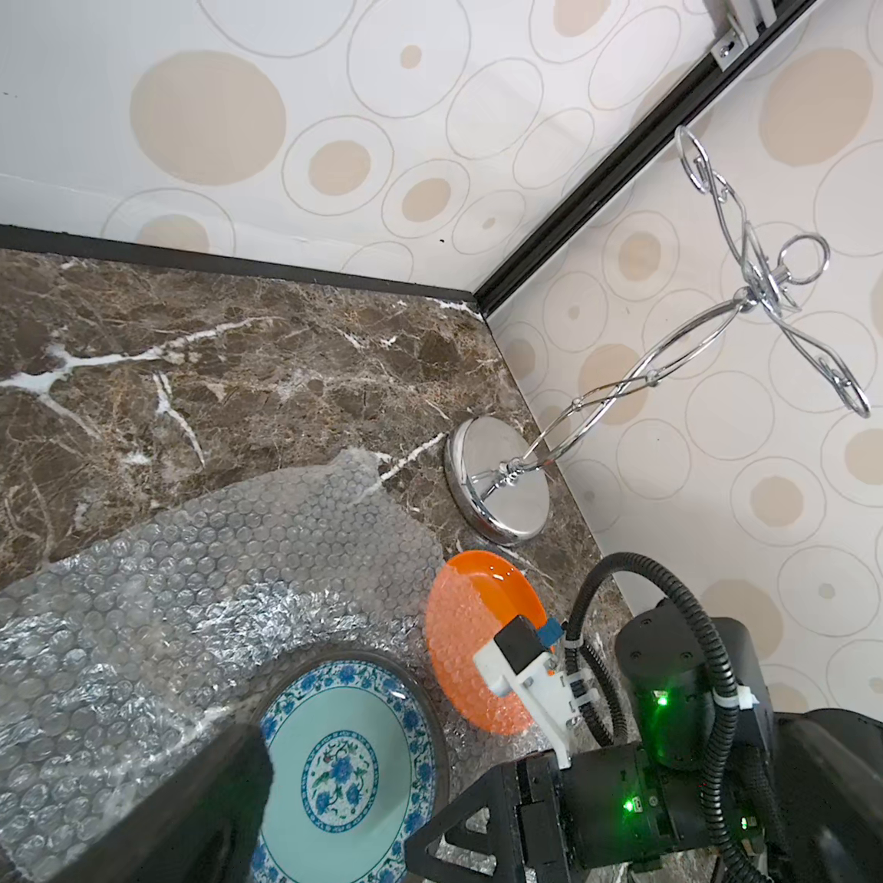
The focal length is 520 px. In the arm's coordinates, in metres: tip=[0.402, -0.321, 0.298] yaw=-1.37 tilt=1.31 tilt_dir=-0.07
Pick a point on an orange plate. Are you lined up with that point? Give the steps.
Orange plate: at (480, 596)
Spot straight below the gripper: (107, 874)
Offset right in the picture ~ 0.209 m
Offset up in the picture ~ 0.205 m
Picture right, in the arm's axes = (cos(yaw), sin(yaw)) = (cos(-1.37), sin(-1.37)) = (0.199, -0.980)
Picture up, in the arm's axes = (-sin(yaw), cos(yaw)) = (0.980, 0.199)
Move = offset right * picture right + offset up * picture up = 0.209 * (0.199, -0.980) + 0.205 * (0.980, 0.199) = (0.242, -0.164) m
Goal = tip + move = (0.402, -0.321) + (0.242, -0.164) = (0.644, -0.485) m
Length of the move = sqrt(0.242**2 + (-0.164)**2) = 0.292 m
Lined up (within 0.02 m)? 0.292 >= 0.02, so no
